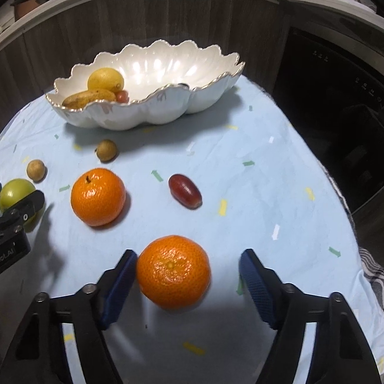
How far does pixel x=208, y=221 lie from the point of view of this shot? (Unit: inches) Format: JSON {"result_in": 5.6}
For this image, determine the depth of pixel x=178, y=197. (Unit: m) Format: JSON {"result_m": 0.146}
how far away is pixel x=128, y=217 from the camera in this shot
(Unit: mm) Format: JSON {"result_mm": 142}
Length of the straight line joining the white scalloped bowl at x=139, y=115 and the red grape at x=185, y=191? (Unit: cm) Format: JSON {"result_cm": 8.6}
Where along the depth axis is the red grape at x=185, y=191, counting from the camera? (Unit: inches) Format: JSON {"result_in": 5.6}
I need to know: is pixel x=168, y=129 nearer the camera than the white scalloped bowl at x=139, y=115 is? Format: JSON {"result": false}
